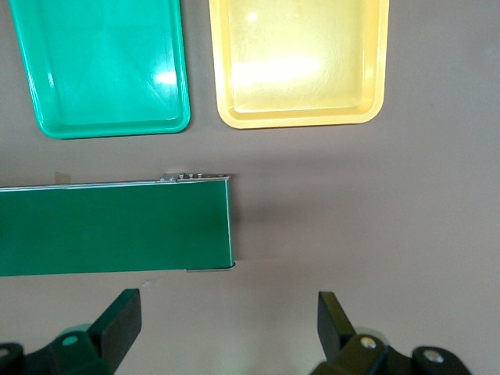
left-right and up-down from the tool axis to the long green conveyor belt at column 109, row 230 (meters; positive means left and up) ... [0.218, -0.045]
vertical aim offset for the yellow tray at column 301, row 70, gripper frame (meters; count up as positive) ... 0.213
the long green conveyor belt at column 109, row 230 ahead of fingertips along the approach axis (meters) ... 0.325
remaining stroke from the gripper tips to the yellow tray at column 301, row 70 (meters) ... 0.355
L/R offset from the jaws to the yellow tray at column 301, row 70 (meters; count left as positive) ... -0.094
